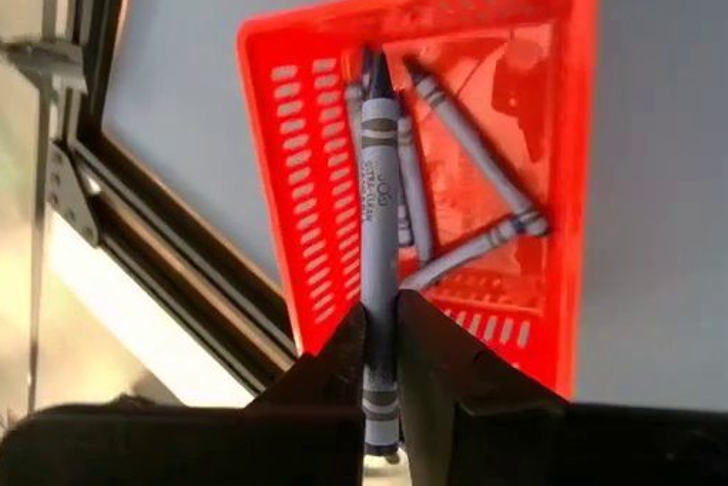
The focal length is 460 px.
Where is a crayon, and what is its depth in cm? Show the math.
Pixel: (429, 89)
Edges: (406, 58), (543, 233)
Span in pixels = √((543 − 406)² + (233 − 58)²) = 222 px
Actual span ≈ 9.1 cm
Distance from the camera = focal length × actual span / span in pixels = 460 × 9.1 / 222 = 18.9 cm
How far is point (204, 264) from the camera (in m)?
0.292
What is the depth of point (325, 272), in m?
0.219
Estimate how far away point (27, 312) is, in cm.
265.3
